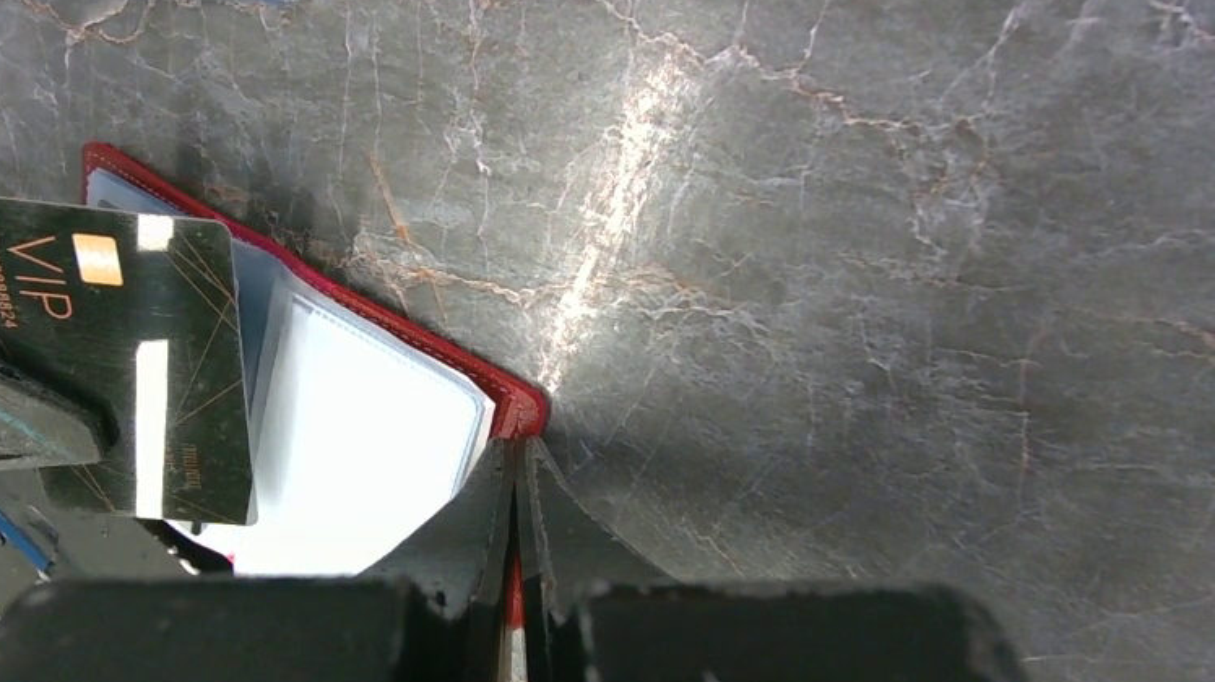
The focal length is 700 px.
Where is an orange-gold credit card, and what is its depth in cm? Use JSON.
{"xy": [108, 283], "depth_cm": 14.8}
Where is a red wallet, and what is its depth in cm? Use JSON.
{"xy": [523, 408], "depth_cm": 14.8}
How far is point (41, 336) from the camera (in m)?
0.15
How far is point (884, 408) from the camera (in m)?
0.12
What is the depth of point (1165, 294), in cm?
9.5
